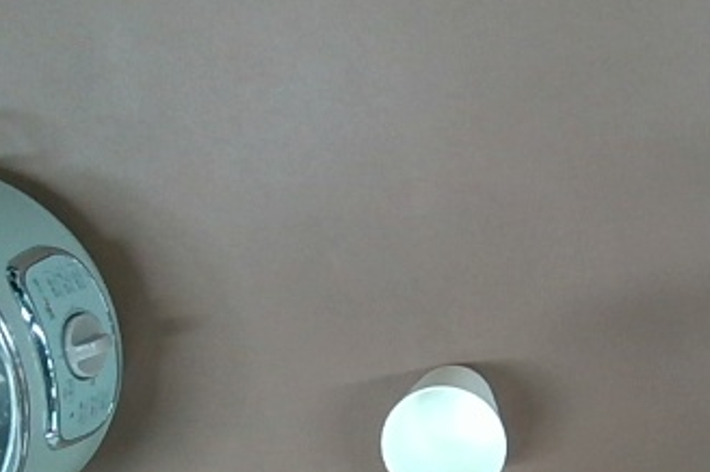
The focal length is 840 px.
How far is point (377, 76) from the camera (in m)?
0.553
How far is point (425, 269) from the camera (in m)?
0.579
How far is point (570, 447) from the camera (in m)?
0.601
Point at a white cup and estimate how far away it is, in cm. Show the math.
Position in the image: (444, 436)
Endpoints: (383, 458), (498, 419)
Size in pixels = sqrt((498 - 383)**2 + (458 - 419)**2) = 121 px
Actual size ~ 7.4 cm
Depth = focal length * actual size / size in pixels = 840 * 7.4 / 121 = 51.4 cm
